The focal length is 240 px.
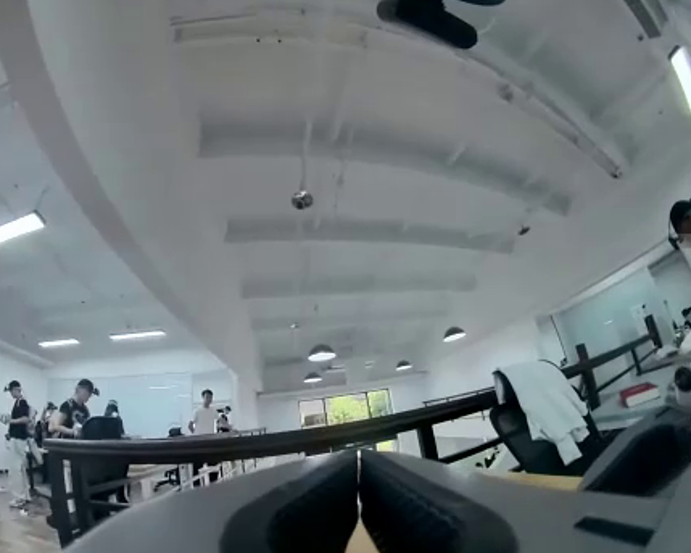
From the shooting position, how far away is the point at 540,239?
12.925 ft

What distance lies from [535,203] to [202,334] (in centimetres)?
498.6

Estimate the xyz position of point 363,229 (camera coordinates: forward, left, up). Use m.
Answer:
(3.849, -0.273, 0.736)

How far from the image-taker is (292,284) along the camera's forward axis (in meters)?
4.67

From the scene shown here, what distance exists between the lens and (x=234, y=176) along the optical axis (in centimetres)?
272.9

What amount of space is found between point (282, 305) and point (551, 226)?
5.52m

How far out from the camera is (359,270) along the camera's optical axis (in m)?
4.68

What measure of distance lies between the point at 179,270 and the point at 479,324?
573.0cm

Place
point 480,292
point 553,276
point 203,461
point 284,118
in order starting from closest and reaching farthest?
point 203,461 → point 284,118 → point 553,276 → point 480,292

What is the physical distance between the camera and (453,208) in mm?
3602

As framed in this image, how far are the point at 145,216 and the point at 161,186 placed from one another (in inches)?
13.54

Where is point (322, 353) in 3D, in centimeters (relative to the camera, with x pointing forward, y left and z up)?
(411.5, 40.7, -135.4)

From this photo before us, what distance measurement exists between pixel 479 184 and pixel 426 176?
2.254 feet

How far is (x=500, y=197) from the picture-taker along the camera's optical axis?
3.40m

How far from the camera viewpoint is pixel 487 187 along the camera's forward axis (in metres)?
2.92

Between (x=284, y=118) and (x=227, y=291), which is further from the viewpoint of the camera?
(x=227, y=291)

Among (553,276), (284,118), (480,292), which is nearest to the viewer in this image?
(284,118)

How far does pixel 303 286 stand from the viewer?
184.40 inches

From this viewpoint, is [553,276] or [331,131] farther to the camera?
[553,276]

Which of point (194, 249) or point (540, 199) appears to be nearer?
point (194, 249)

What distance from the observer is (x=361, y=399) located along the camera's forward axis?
572.3 cm

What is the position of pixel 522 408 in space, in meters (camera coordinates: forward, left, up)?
(0.675, -0.656, -0.456)

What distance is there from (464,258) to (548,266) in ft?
5.32
